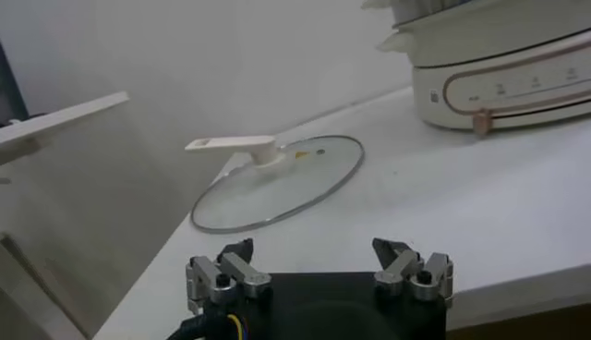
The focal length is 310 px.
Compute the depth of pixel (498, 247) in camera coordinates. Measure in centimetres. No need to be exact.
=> 21 centimetres
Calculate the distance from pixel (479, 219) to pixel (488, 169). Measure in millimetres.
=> 82 millimetres
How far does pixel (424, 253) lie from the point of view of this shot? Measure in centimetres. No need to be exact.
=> 23 centimetres
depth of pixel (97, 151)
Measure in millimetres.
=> 869 millimetres
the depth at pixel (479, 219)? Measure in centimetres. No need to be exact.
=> 25 centimetres
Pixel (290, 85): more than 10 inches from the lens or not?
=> yes
